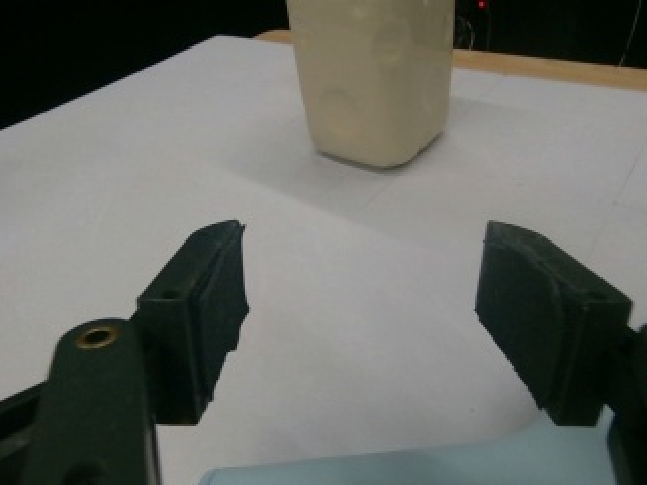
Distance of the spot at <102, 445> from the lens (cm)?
about 4.9 cm
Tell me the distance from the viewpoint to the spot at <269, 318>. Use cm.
about 20.9 cm
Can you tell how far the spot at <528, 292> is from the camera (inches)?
about 3.3 in
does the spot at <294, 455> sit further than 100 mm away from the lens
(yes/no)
yes
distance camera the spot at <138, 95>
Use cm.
about 45.7 cm
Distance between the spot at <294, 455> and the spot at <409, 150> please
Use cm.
about 19.5 cm
